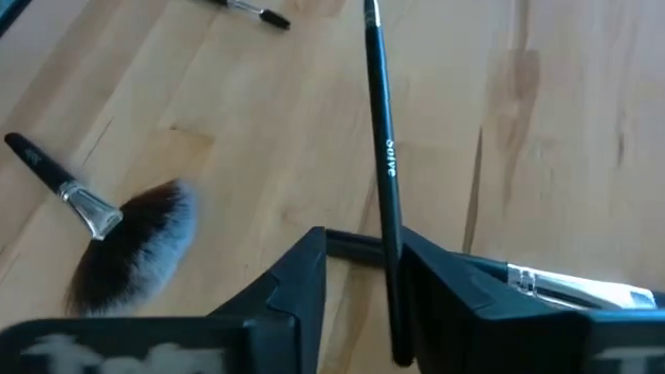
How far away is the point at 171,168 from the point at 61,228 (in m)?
0.068

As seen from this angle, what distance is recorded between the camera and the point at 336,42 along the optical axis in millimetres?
202

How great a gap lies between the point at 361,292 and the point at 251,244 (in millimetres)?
55

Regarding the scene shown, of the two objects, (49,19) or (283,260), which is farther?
(49,19)

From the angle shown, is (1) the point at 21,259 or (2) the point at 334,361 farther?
(1) the point at 21,259

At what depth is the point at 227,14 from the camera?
232mm

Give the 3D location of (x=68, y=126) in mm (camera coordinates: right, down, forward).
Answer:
(-168, -39, 217)

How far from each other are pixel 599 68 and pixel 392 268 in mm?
155

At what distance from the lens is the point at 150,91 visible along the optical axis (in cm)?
21.5

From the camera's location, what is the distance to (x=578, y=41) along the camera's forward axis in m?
0.172

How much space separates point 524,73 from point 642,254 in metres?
0.094

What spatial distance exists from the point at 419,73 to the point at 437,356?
147 mm

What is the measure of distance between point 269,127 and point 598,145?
155mm

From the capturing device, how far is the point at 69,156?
0.205 m

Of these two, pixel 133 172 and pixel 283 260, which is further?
pixel 133 172

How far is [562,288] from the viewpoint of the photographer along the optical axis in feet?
0.408

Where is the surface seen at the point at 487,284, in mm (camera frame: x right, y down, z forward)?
(31, 20, 69)

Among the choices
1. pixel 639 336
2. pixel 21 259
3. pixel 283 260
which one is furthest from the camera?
pixel 21 259

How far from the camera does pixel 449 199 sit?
15.1 centimetres

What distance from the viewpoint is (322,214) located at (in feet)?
0.523

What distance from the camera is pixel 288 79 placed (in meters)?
0.197

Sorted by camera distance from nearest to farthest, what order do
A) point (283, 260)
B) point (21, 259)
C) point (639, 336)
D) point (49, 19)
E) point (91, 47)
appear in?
point (639, 336) → point (283, 260) → point (21, 259) → point (91, 47) → point (49, 19)

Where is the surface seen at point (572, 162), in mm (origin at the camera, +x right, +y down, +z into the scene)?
(103, -11, 148)
